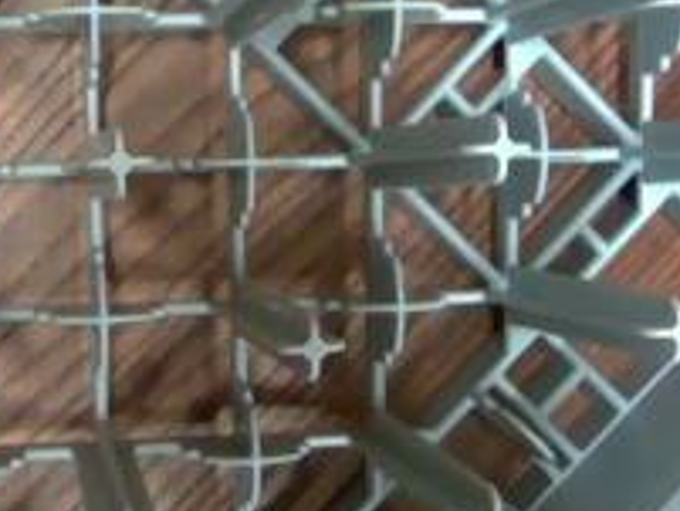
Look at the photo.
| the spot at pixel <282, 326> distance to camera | 0.25 m |
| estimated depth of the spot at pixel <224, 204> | 0.30 m |
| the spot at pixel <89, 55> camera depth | 0.27 m |
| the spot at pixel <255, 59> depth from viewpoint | 0.29 m |
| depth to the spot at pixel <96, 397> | 0.29 m |
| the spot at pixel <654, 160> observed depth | 0.30 m |
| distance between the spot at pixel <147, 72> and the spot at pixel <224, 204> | 0.04 m |
